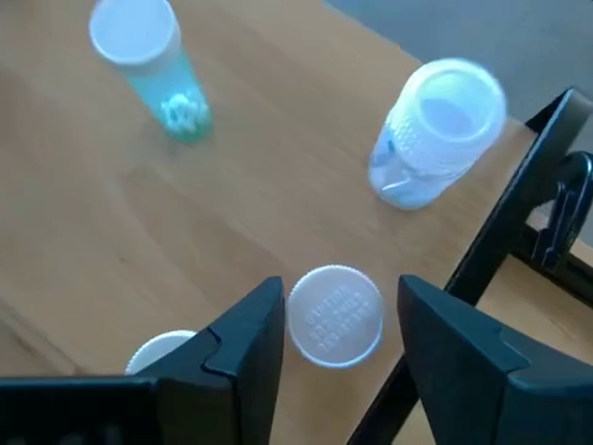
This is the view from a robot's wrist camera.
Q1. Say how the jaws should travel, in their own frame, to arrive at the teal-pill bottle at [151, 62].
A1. Left: 59 millimetres; up: 59 millimetres; forward: 36 millimetres

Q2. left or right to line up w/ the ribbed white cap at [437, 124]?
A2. Right

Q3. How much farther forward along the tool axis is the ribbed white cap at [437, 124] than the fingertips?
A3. 23 millimetres

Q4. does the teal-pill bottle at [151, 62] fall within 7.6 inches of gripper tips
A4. Yes

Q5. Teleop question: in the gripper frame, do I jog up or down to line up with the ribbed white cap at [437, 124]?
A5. Up

